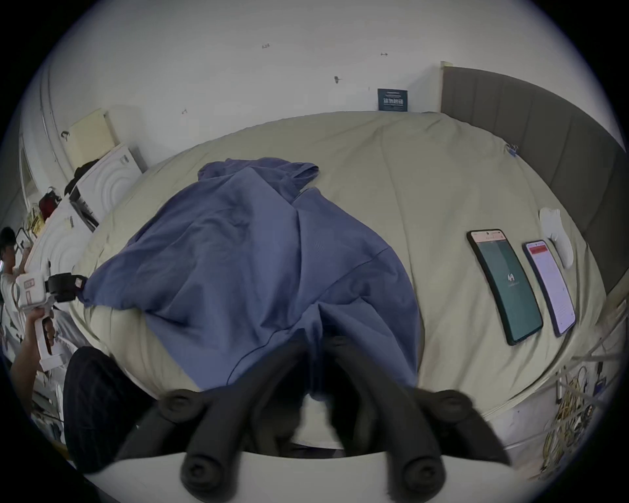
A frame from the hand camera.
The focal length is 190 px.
- Give me the depth of the surface at (445,333).
A. 46 cm
B. 25 cm
C. 14 cm
- C.
- Please report the distance between the lens and the surface at (222,397).
A. 9 cm
B. 3 cm
C. 5 cm
- C.
- Find the difference in distance from the camera, the surface at (444,147) versus the surface at (415,345).
A. 11 cm
B. 16 cm
C. 31 cm
D. 22 cm
- D.
- Need depth of the surface at (228,286) from the camera.
A. 10 cm
B. 35 cm
C. 19 cm
- C.
- Verify: the surface at (443,228) has smaller depth from the camera than the surface at (183,136).
A. No
B. Yes
- B.
- distance the surface at (444,147) and the surface at (443,228)
A. 16 cm
B. 126 cm
C. 63 cm
D. 32 cm
- D.
